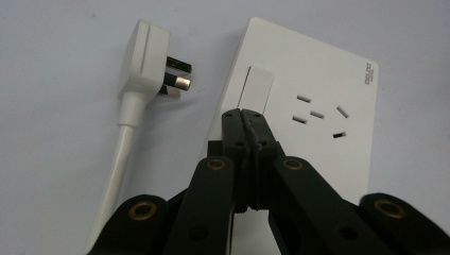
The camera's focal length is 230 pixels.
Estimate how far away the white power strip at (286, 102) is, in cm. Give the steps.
True size ≈ 8.3 cm
Opposite edges: (228, 80), (372, 135)
Size in the image = sqrt((372 - 228)^2 + (135 - 80)^2) = 154 px
Distance = focal length * true size / size in the image = 230 * 8.3 / 154 = 12.4 cm
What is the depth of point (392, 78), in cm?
16.9
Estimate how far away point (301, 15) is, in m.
0.174
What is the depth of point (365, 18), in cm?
18.2
